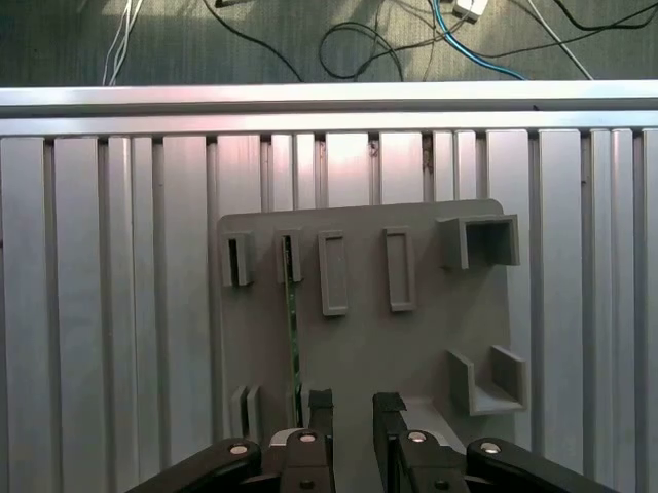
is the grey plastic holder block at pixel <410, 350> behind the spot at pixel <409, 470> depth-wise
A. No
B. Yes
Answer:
B
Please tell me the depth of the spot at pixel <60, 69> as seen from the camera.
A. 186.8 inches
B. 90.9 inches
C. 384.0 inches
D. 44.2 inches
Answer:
D
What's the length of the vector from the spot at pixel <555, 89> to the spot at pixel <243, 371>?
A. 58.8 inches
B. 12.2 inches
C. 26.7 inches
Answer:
B
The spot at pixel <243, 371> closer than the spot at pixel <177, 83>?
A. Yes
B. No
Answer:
A
